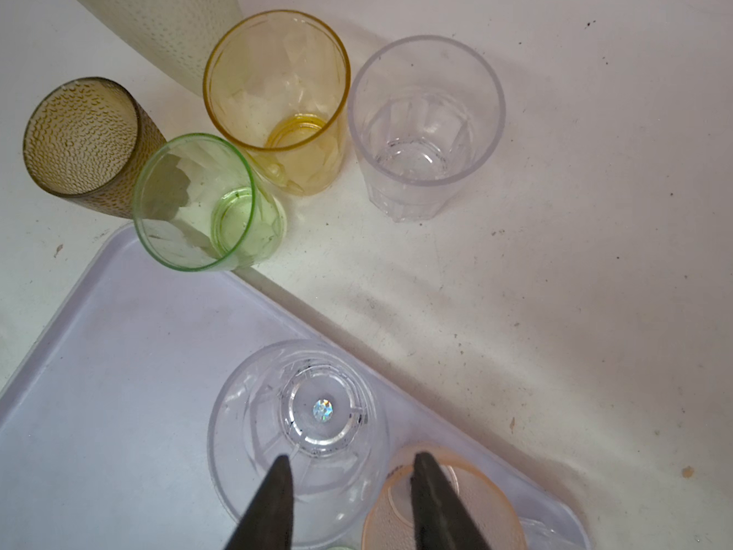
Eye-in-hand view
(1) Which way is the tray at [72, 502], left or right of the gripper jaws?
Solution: left
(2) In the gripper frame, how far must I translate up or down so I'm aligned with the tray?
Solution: Jog 0.160 metres down.
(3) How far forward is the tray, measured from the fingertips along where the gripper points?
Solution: 0.094 metres in the pointing direction.
